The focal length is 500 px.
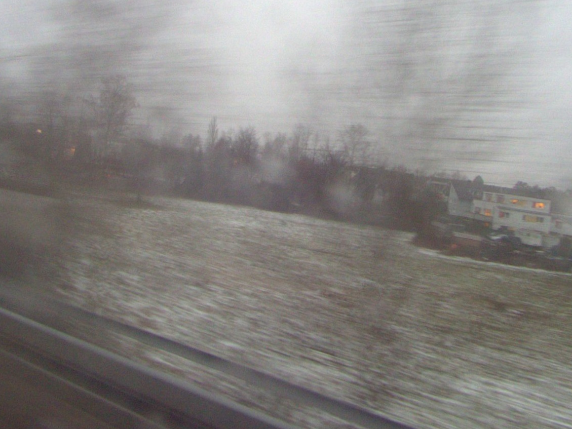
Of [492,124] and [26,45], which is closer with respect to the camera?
[26,45]

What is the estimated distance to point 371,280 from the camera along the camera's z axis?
10295 mm

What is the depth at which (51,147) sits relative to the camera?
25.9 feet

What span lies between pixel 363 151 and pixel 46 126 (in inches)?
203

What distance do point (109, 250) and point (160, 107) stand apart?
9.09ft

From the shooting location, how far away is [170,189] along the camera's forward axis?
31.1ft

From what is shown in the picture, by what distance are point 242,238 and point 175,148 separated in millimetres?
2347

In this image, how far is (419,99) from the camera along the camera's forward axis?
27.2 feet

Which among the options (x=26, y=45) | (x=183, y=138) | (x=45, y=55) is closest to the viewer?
(x=183, y=138)

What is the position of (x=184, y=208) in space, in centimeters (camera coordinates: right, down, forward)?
(-207, -12, 1021)

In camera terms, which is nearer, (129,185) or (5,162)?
(129,185)

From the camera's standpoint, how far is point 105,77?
8.43 meters

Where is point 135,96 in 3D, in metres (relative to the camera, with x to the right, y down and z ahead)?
(-2.58, -1.94, 8.51)

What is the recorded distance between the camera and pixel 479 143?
902cm

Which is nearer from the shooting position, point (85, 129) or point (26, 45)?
point (85, 129)

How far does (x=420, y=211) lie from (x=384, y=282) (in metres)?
1.44

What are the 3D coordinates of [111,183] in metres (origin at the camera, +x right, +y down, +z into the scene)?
(-2.99, -0.51, 8.52)

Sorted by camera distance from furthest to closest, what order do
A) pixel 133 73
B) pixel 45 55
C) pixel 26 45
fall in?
pixel 45 55 > pixel 26 45 > pixel 133 73

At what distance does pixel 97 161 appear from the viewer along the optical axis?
736 centimetres

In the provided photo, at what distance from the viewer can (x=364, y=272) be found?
8893mm

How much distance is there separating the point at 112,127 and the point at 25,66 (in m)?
2.57

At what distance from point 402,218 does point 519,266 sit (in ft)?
6.93

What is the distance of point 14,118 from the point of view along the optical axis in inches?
337
